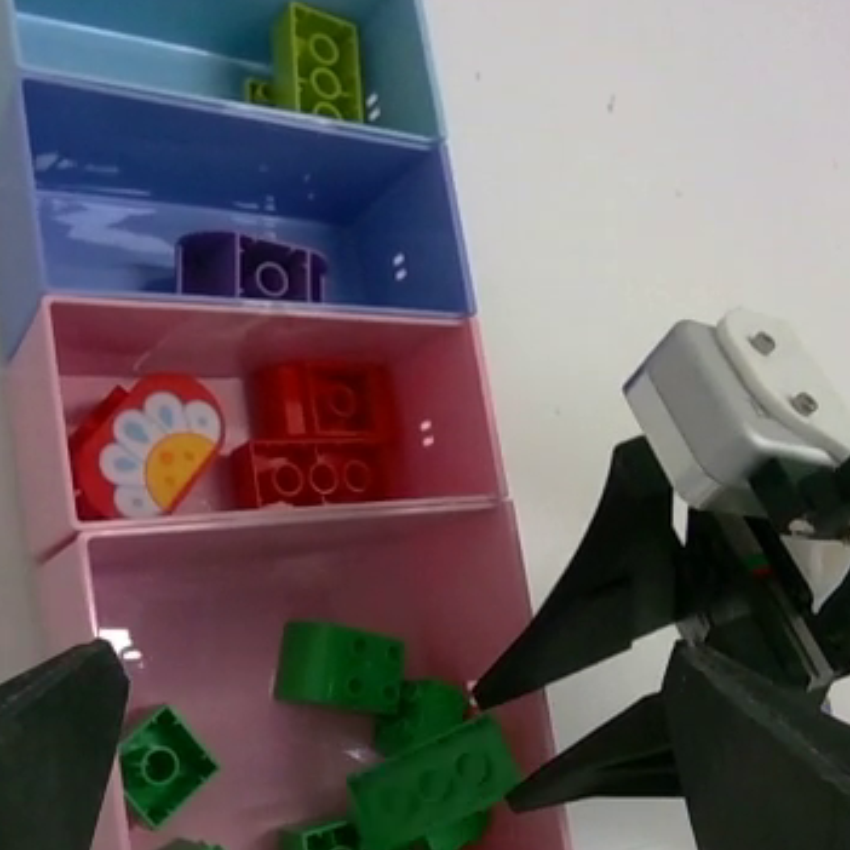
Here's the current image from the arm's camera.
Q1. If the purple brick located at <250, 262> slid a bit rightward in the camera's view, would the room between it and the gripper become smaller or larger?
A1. Smaller.

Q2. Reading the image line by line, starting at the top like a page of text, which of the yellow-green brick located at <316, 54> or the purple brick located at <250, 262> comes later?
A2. The purple brick.

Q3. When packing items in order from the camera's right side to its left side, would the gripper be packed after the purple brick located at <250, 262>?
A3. No.

